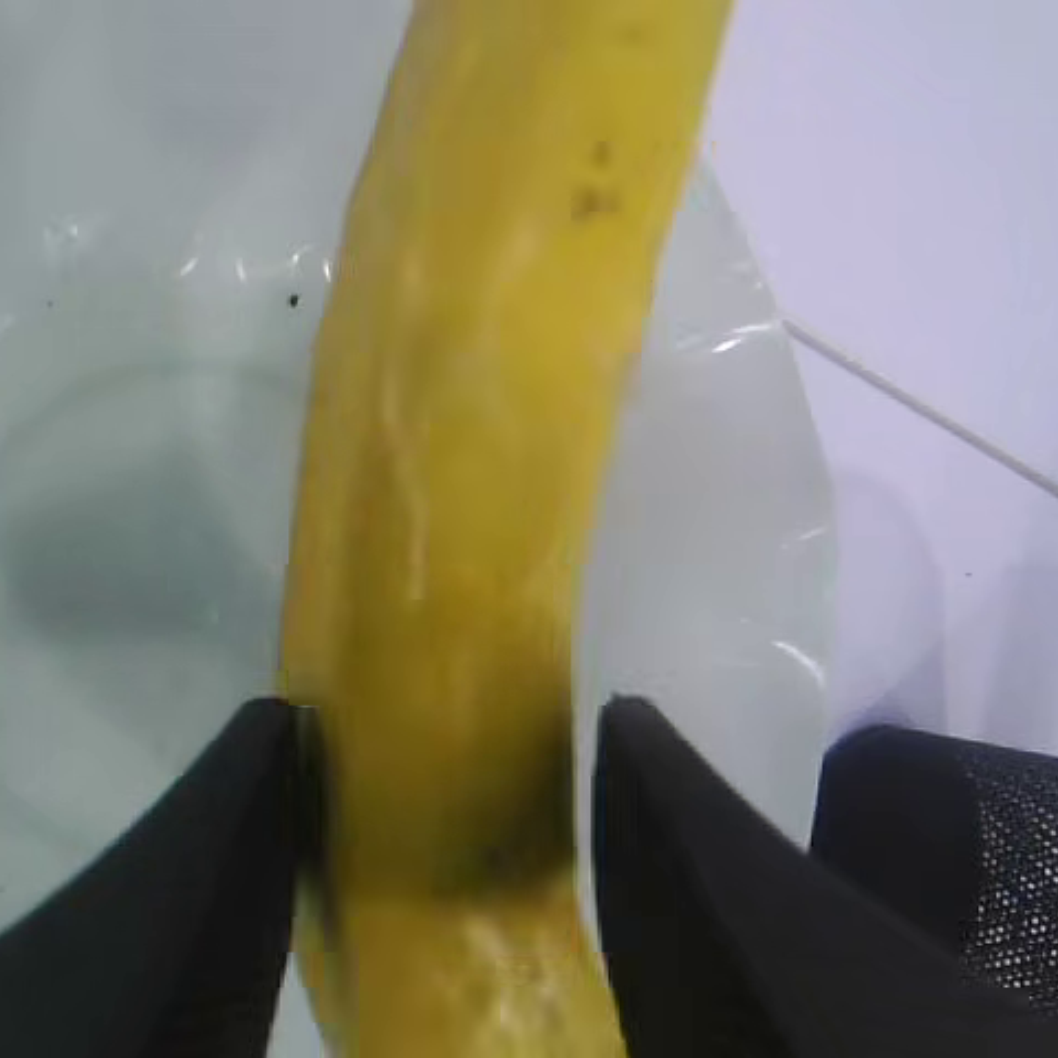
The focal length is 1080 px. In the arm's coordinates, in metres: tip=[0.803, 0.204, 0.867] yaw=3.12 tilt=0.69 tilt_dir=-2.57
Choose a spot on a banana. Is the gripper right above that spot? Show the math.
Banana: at (530, 155)
Going straight down, the gripper lands at: (451, 778)
Error right in the picture ≈ -0.003 m
Error up in the picture ≈ 0.064 m
Picture right, in the arm's axes = (cos(yaw), sin(yaw)) = (cos(3.12), sin(3.12)) = (-1.000, 0.022)
Picture up, in the arm's axes = (-sin(yaw), cos(yaw)) = (-0.022, -1.000)
Move = error right × picture right + error up × picture up = -0.003 × (-1.000, 0.022) + 0.064 × (-0.022, -1.000) = (0.002, -0.064) m
Target = tip + move = (0.803, 0.204) + (0.002, -0.064) = (0.805, 0.140) m
Length of the move = √(0.002² + (-0.064)²) = 0.064 m
Lined up (within 0.02 m)? 0.064 ≥ 0.02, so no
